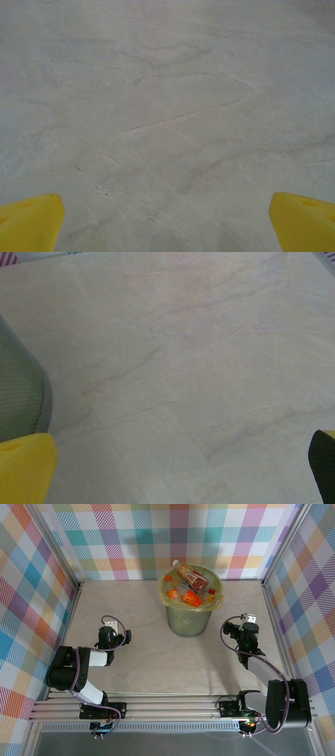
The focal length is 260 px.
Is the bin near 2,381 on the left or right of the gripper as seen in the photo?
left
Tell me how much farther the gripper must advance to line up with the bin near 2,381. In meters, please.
0.094 m
